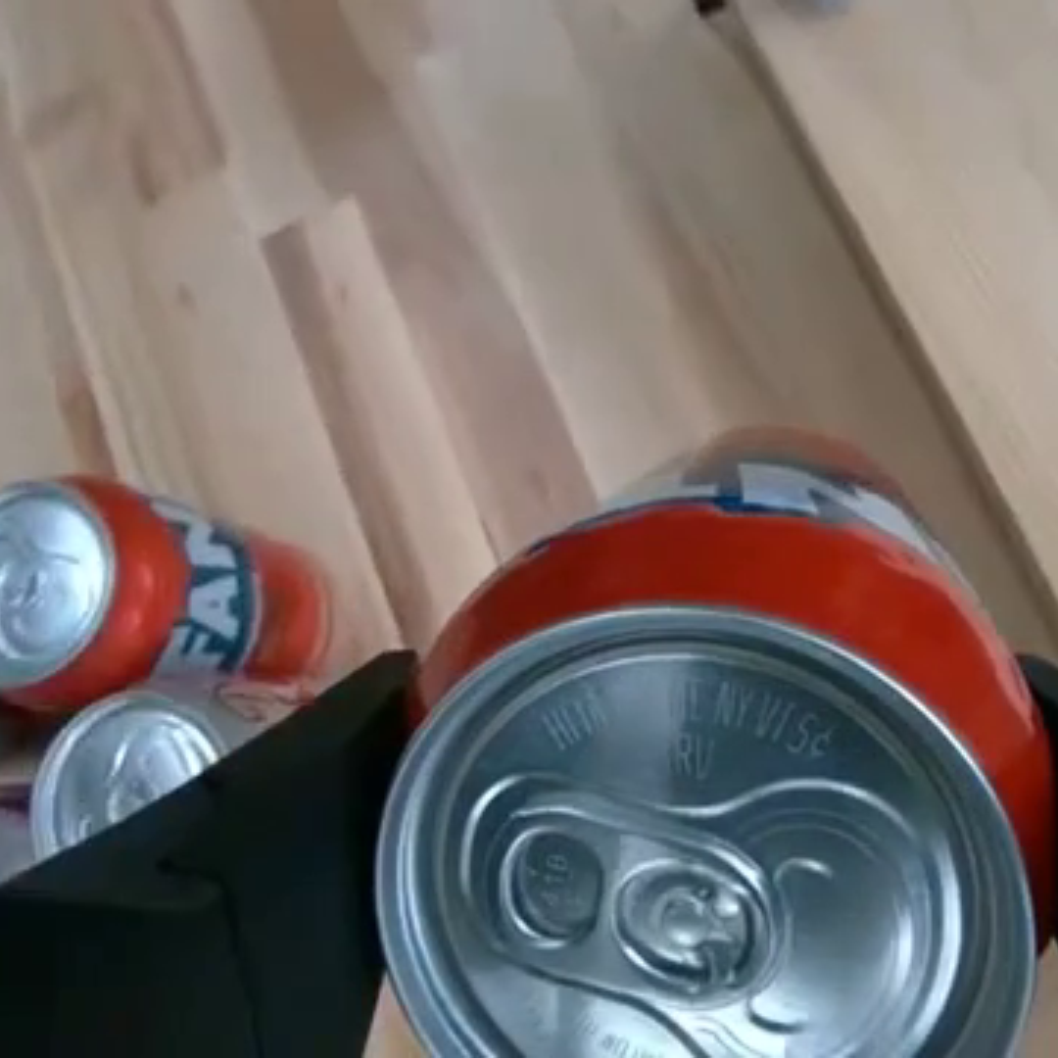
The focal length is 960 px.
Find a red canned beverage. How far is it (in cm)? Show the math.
Position in the image: (715, 841)
Edge pixels: (412, 743), (1044, 743)
Apparent span = 1044 - 412 = 632 px
True span ≈ 5.3 cm
Distance from the camera = focal length · true span / apparent span = 960 · 5.3 / 632 = 8.1 cm
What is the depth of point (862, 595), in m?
0.078
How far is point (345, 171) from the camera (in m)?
0.396
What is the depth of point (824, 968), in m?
0.075
